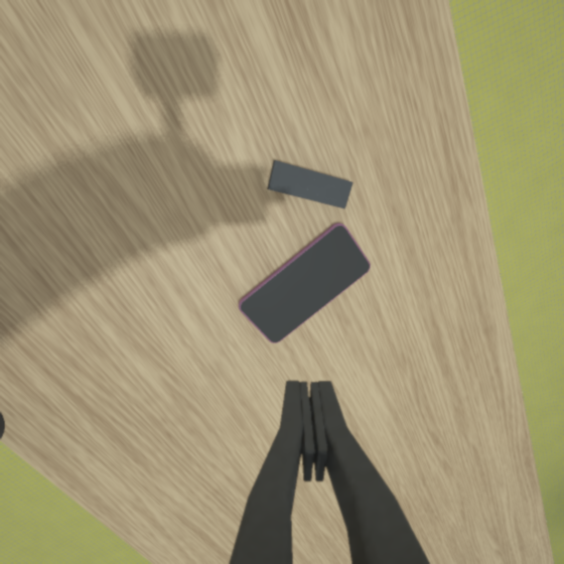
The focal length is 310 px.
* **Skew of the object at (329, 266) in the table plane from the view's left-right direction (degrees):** 37°
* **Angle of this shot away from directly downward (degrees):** 23°
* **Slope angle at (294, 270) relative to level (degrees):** 0°
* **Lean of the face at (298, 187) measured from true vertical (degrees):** 90°
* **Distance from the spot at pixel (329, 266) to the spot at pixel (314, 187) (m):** 0.08 m
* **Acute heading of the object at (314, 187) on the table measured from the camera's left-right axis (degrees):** 14°
